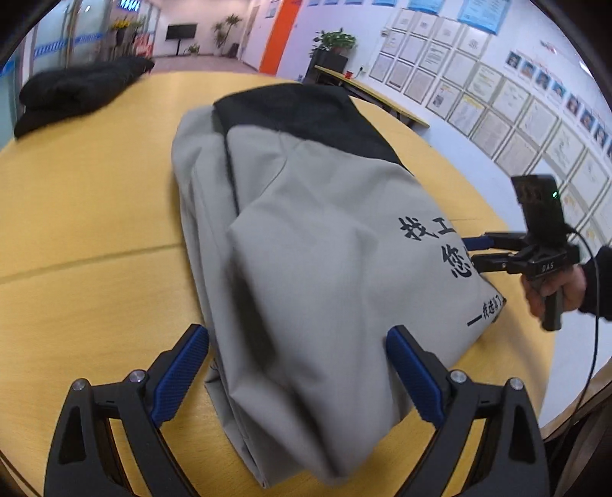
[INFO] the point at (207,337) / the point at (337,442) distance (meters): 0.082
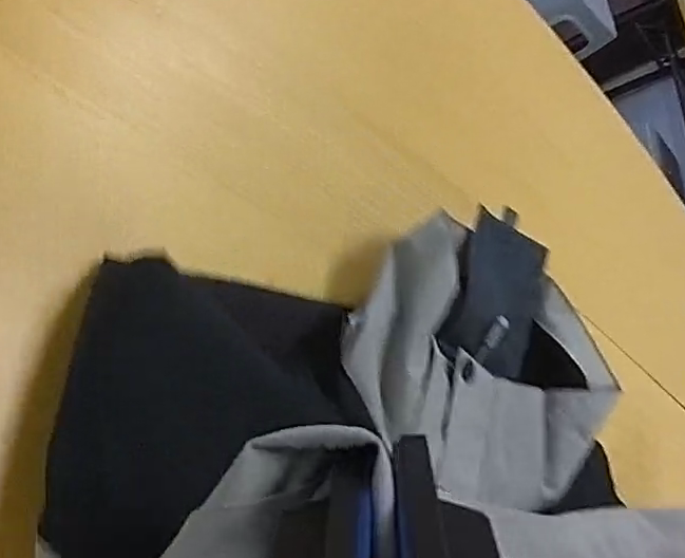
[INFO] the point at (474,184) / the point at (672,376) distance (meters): 0.444
